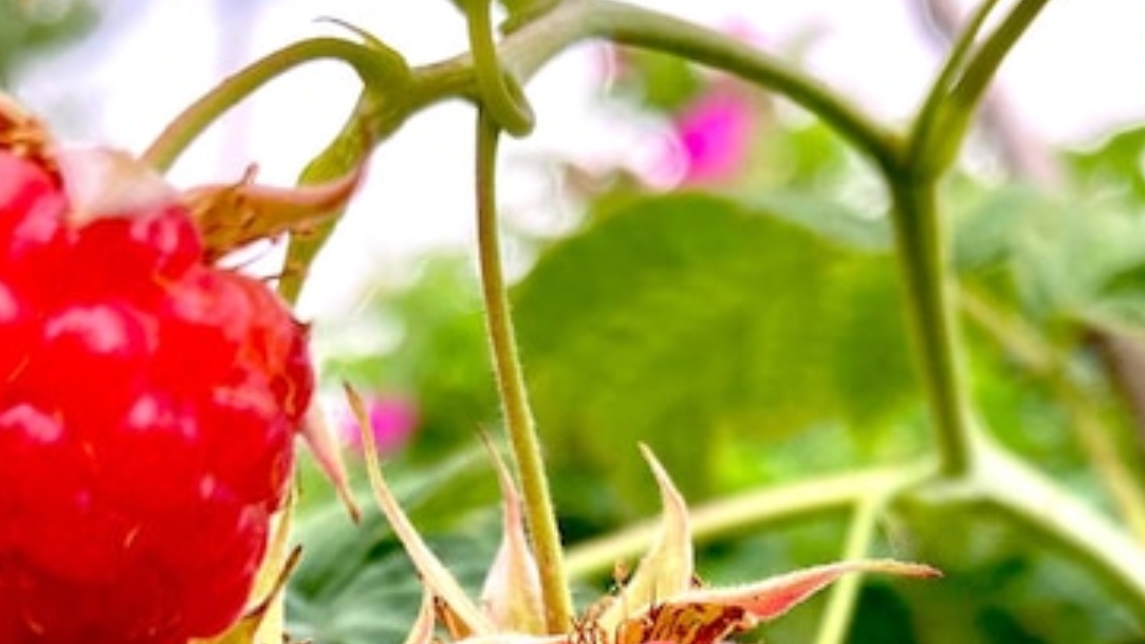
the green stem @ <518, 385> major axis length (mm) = 21
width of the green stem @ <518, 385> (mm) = 1
